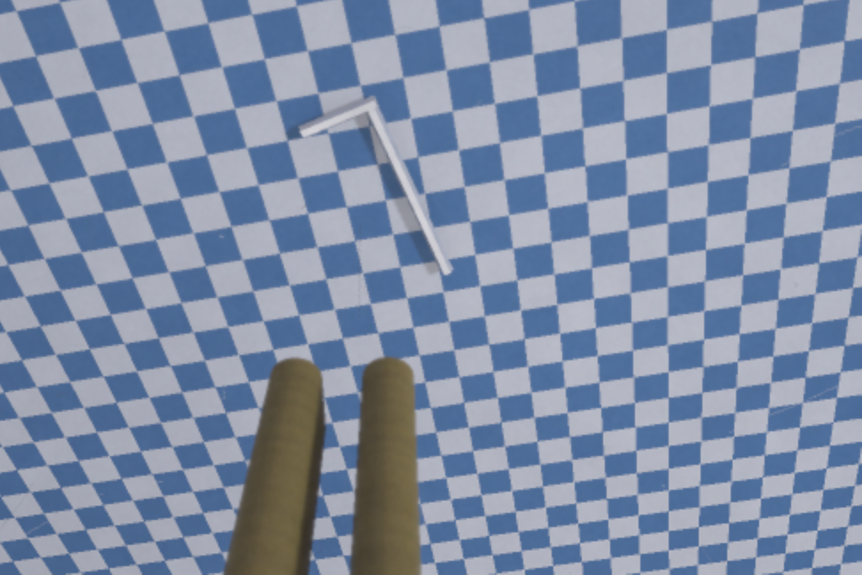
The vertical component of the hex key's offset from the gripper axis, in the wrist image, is 0.5 cm up.
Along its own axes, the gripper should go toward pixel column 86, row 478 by 9.7 cm left and 11.1 cm down.
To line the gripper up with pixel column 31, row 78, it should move 8.1 cm left and 2.7 cm up.
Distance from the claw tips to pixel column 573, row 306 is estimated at 11.6 cm.
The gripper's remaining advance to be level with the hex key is 8.5 cm.
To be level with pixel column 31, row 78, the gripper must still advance 8.7 cm.
